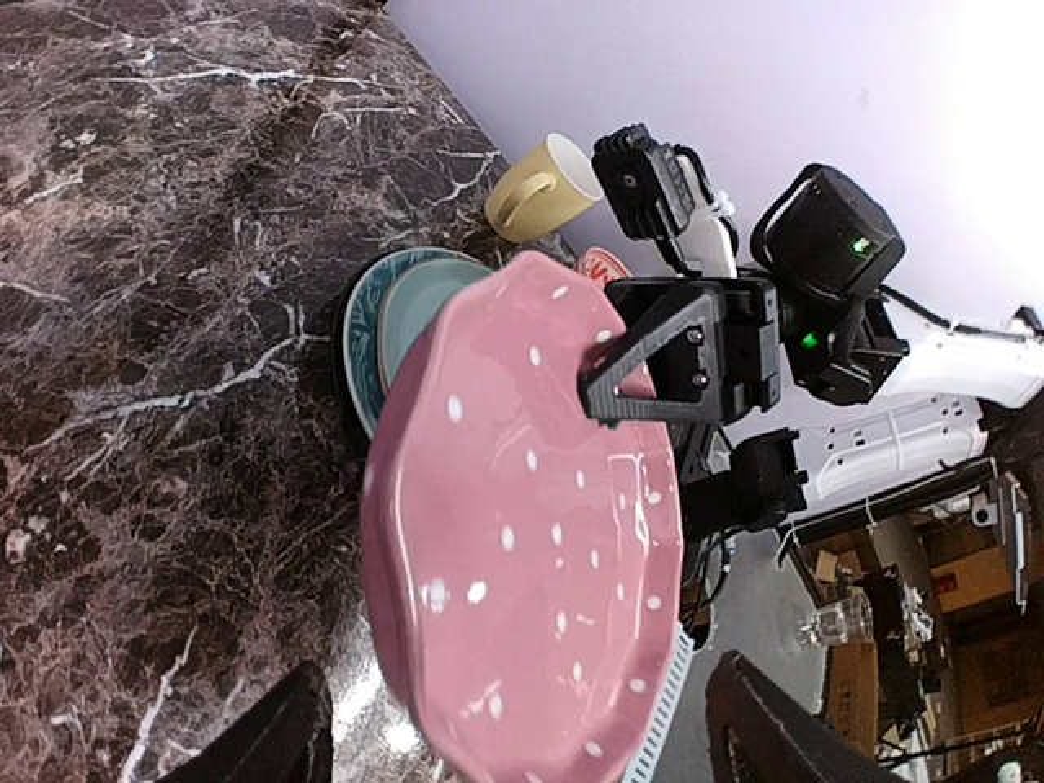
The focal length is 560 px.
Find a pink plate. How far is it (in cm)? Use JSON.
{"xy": [524, 521], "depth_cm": 18.4}
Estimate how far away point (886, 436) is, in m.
0.445
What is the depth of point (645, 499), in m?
0.254
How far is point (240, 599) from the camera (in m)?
0.254
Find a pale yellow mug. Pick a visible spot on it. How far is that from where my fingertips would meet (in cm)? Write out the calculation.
Where the fingertips would meet: at (521, 689), depth: about 9.2 cm
Pale yellow mug: at (548, 188), depth: about 48.1 cm
Ahead = object depth - fingertip depth = 48.1 - 9.2 = 38.9 cm
Right of the fingertips: about 3.4 cm
Down from the fingertips: about -23.8 cm
Straight-line distance = sqrt(ahead^2 + right^2 + down^2) = sqrt(38.9^2 + 3.4^2 + (-23.8)^2) = 45.7 cm
